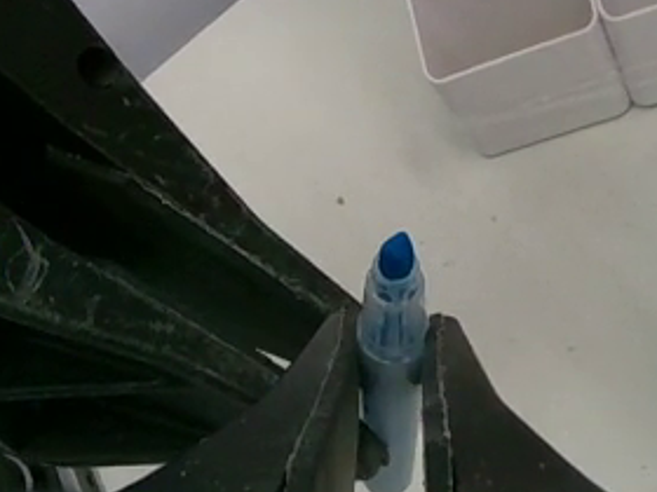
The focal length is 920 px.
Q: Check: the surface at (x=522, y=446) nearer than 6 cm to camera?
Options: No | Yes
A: No
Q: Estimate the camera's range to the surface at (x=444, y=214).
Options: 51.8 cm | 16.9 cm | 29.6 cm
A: 51.8 cm
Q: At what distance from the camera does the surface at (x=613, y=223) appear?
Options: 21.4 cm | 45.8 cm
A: 45.8 cm
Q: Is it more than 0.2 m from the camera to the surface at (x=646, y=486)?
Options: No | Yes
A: Yes
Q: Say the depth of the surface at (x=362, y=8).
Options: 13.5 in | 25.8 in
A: 25.8 in
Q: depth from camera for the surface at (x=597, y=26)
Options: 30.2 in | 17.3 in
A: 17.3 in
